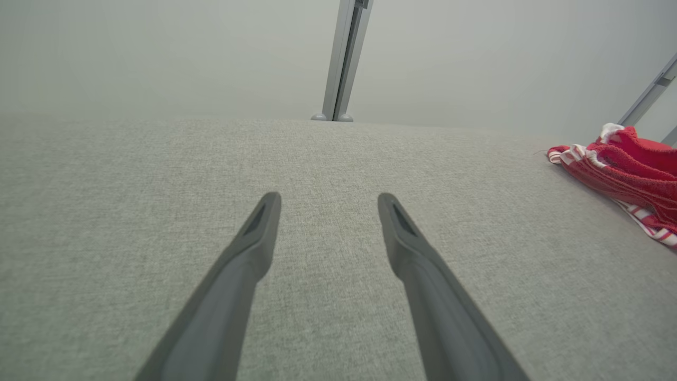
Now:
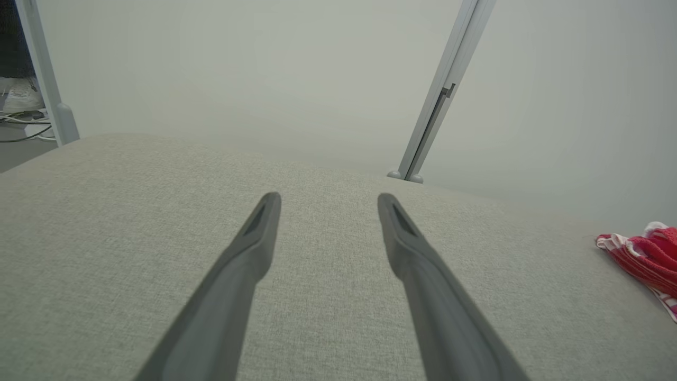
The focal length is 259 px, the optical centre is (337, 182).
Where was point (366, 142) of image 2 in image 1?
[274, 81]
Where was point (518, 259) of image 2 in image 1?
[477, 201]
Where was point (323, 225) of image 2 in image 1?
[166, 220]
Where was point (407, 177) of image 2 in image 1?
[334, 117]
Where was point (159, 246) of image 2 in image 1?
out of view
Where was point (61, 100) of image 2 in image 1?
out of view
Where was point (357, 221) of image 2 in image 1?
[236, 198]
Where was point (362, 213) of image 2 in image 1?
[247, 181]
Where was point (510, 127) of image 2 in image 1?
[438, 40]
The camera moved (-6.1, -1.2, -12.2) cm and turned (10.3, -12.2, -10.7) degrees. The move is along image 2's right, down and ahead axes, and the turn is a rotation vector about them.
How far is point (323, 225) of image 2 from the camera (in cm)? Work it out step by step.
Same point in image 1: (166, 220)
Lens distortion: small
Corrected for the turn = (166, 220) rotated by (-10.3, 12.2, 10.7) degrees = (225, 237)
Parallax in x = 225 - 323 = -98 px
Pixels from centre = 225 - 337 = -112 px
Depth = (focal length * move right - pixels from centre * move ahead) / parallax = (259 * (-6.1) - (-112) * (-12.2)) / (-98) = (-1579.9 - 1366.4) / (-98) = -2946.3 / (-98) = 30.1 cm
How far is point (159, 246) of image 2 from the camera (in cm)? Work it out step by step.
Same point in image 1: out of view, so can't triangulate
Estimated depth: about 23.2 cm
